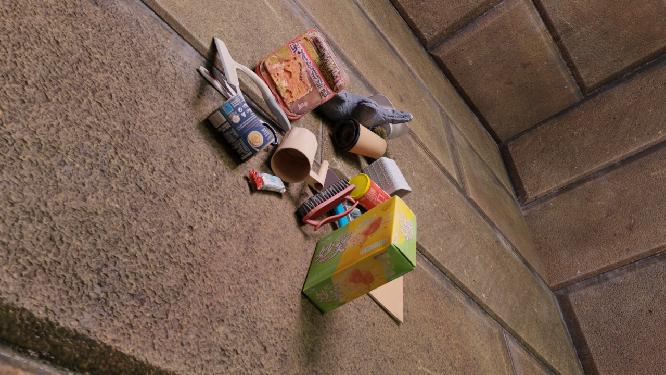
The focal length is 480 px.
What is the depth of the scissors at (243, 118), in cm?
98.7
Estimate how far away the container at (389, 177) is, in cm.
134.9
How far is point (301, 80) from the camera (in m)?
1.121
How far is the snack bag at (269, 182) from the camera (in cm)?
93.4
